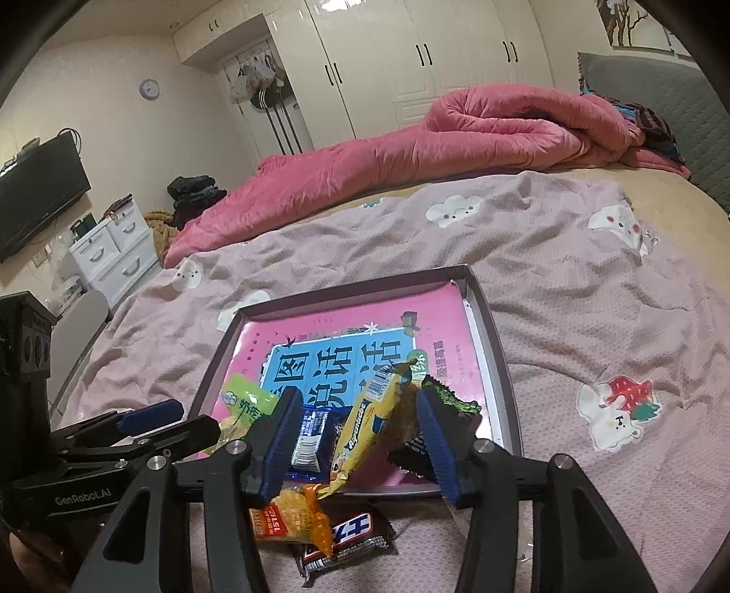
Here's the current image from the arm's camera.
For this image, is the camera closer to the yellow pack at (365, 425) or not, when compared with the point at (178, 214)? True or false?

True

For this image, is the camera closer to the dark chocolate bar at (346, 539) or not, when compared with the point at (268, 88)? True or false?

True

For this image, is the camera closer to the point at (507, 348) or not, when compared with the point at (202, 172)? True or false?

True

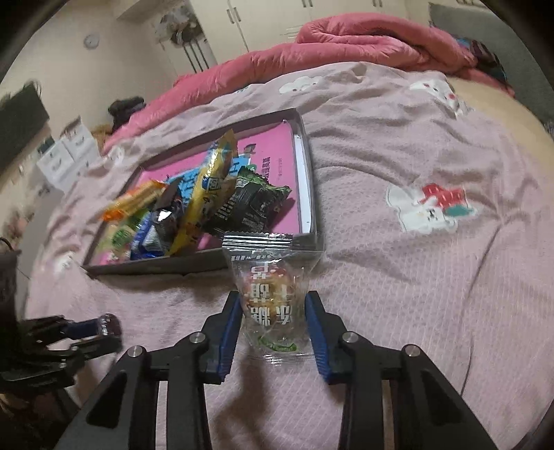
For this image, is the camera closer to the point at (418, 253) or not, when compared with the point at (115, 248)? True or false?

True

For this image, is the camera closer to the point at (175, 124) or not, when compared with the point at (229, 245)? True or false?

False

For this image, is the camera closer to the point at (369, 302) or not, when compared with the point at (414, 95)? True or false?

True

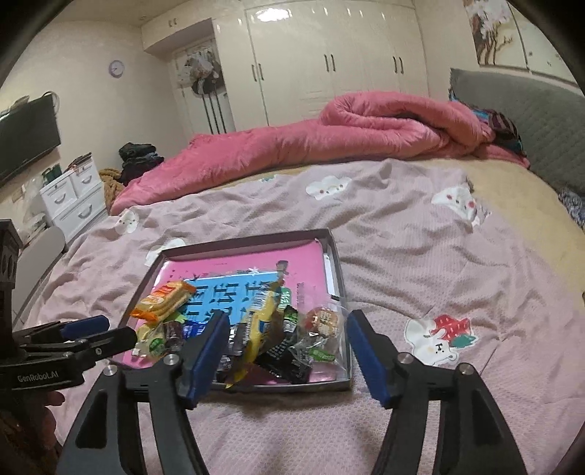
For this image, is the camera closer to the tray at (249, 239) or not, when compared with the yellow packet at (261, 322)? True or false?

False

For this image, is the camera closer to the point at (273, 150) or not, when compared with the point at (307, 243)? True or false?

False

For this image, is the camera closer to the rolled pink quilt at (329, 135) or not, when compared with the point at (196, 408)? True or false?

False

